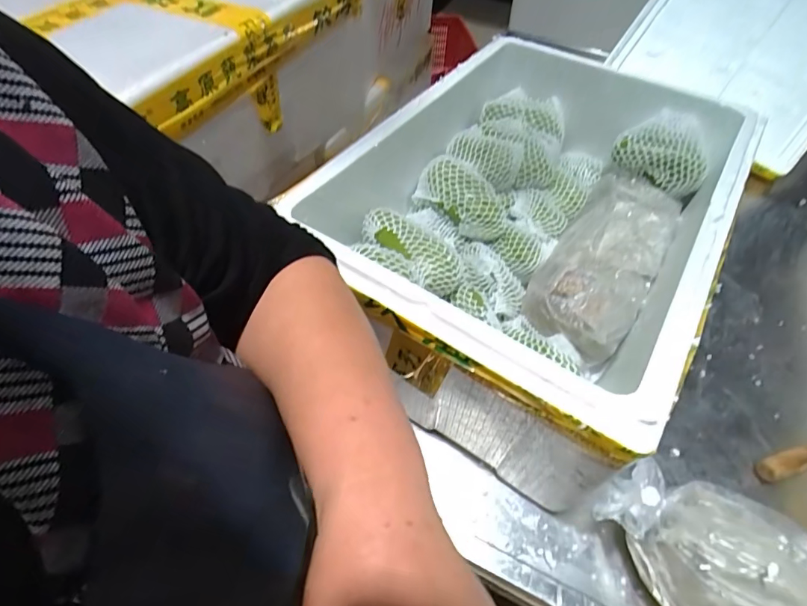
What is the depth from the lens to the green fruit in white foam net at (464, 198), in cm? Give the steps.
Edge pixels: (423, 170), (506, 227)
Actual size across the view ≈ 13.6 cm
Size in pixels = √((506 − 423)² + (227 − 170)²) = 101 px
Focal length ≈ 450 px
Depth = focal length × actual size / size in pixels = 450 × 13.6 / 101 = 60.6 cm
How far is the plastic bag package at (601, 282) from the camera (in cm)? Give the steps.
Edge pixels: (648, 183), (546, 336)
Actual size across the view ≈ 23.1 cm
Size in pixels = √((648 − 546)² + (336 − 183)²) = 184 px
Depth = focal length × actual size / size in pixels = 450 × 23.1 / 184 = 56.5 cm
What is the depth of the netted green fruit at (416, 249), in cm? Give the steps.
Edge pixels: (368, 212), (459, 285)
Actual size across the view ≈ 13.4 cm
Size in pixels = √((459 − 368)² + (285 − 212)²) = 117 px
Depth = focal length × actual size / size in pixels = 450 × 13.4 / 117 = 51.5 cm
